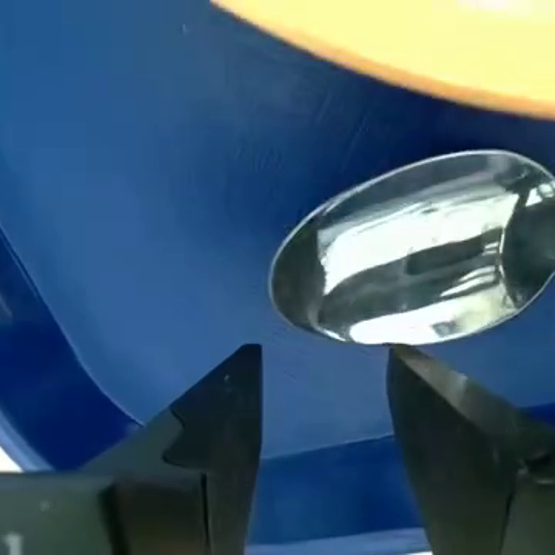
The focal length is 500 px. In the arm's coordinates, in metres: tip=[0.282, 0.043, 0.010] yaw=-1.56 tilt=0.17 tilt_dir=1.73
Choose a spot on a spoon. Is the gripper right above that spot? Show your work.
Spoon: at (426, 255)
Going straight down, the gripper lands at: (341, 326)
Gap right in the image ≈ 0.020 m
Gap up in the image ≈ 0.021 m
Image right, in the arm's axes = (cos(yaw), sin(yaw)) = (cos(-1.56), sin(-1.56)) = (0.011, -1.000)
Image up, in the arm's axes = (-sin(yaw), cos(yaw)) = (1.000, 0.011)
Move = gap right × image right + gap up × image up = 0.020 × (0.011, -1.000) + 0.021 × (1.000, 0.011) = (0.021, -0.020) m
Goal = tip + move = (0.282, 0.043) + (0.021, -0.020) = (0.303, 0.023) m
Length of the move = √(0.021² + (-0.020)²) = 0.029 m
Lined up (within 0.02 m)? 0.029 ≥ 0.02, so no
